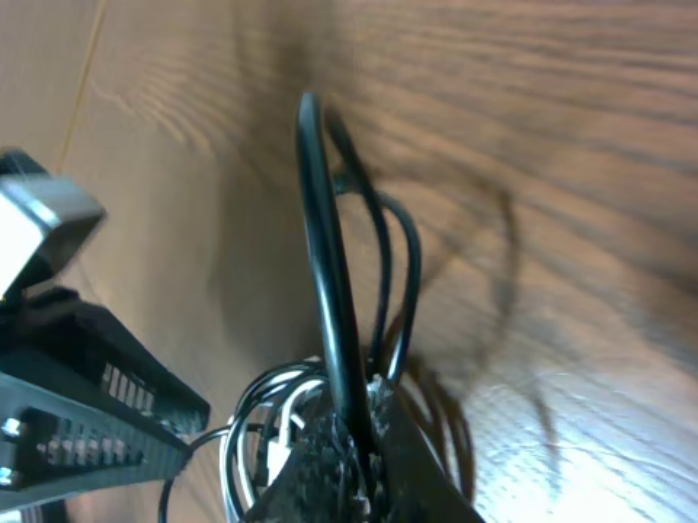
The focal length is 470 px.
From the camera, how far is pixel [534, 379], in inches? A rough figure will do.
The camera is 6 inches from pixel [534, 379].
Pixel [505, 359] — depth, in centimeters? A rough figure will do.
Roughly 16 centimeters.
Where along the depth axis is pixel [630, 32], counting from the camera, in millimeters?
Close to 143 millimeters.
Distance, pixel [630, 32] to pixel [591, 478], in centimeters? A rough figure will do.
It's about 13 centimeters.
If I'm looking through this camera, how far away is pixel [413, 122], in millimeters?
202 millimeters or so.
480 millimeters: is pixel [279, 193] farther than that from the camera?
No
